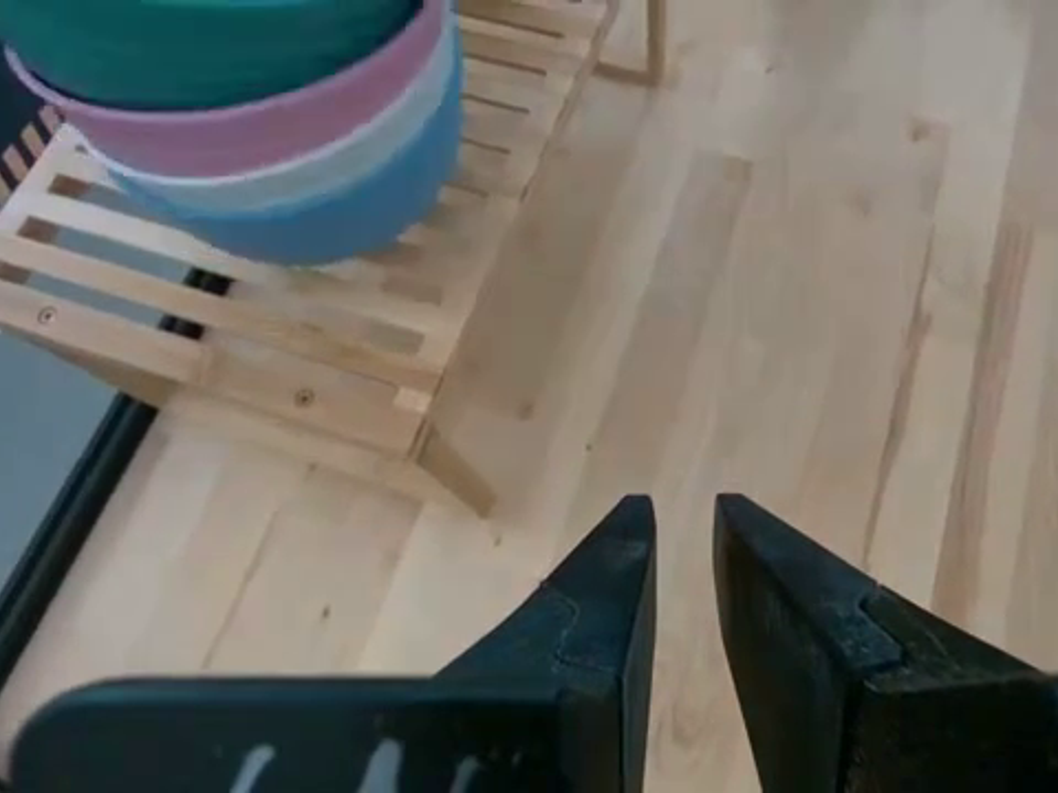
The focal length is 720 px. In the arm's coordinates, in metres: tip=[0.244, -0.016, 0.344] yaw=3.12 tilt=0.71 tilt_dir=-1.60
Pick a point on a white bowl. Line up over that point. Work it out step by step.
White bowl: pixel (320, 172)
Where the gripper would land: (638, 636)
Offset right in the image ~ -0.113 m
Offset up in the image ~ 0.139 m
Image right, in the arm's axes = (cos(yaw), sin(yaw)) = (cos(3.12), sin(3.12)) = (-1.000, 0.022)
Image up, in the arm's axes = (-sin(yaw), cos(yaw)) = (-0.022, -1.000)
Move = offset right * image right + offset up * image up = -0.113 * (-1.000, 0.022) + 0.139 * (-0.022, -1.000) = (0.110, -0.141) m
New position = tip + move = (0.244, -0.016) + (0.110, -0.141) = (0.354, -0.157) m
Distance to move = sqrt(0.110**2 + (-0.141)**2) = 0.179 m
Lined up to begin with (within 0.02 m)? 0.179 >= 0.02, so no
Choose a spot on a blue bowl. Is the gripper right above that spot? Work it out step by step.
Blue bowl: pixel (344, 223)
Where the gripper would land: (638, 636)
Offset right in the image ~ -0.117 m
Offset up in the image ~ 0.141 m
Image right, in the arm's axes = (cos(yaw), sin(yaw)) = (cos(3.12), sin(3.12)) = (-1.000, 0.022)
Image up, in the arm's axes = (-sin(yaw), cos(yaw)) = (-0.022, -1.000)
Move = offset right * image right + offset up * image up = -0.117 * (-1.000, 0.022) + 0.141 * (-0.022, -1.000) = (0.114, -0.144) m
New position = tip + move = (0.244, -0.016) + (0.114, -0.144) = (0.358, -0.160) m
Distance to move = sqrt(0.114**2 + (-0.144)**2) = 0.184 m
Lined up (within 0.02 m)? 0.184 >= 0.02, so no
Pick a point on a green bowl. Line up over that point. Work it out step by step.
Green bowl: pixel (128, 53)
Where the gripper would land: (638, 636)
Offset right in the image ~ -0.150 m
Offset up in the image ~ 0.142 m
Image right, in the arm's axes = (cos(yaw), sin(yaw)) = (cos(3.12), sin(3.12)) = (-1.000, 0.022)
Image up, in the arm's axes = (-sin(yaw), cos(yaw)) = (-0.022, -1.000)
Move = offset right * image right + offset up * image up = -0.150 * (-1.000, 0.022) + 0.142 * (-0.022, -1.000) = (0.147, -0.145) m
New position = tip + move = (0.244, -0.016) + (0.147, -0.145) = (0.391, -0.161) m
Distance to move = sqrt(0.147**2 + (-0.145)**2) = 0.206 m
Lined up to begin with (within 0.02 m)? 0.206 >= 0.02, so no
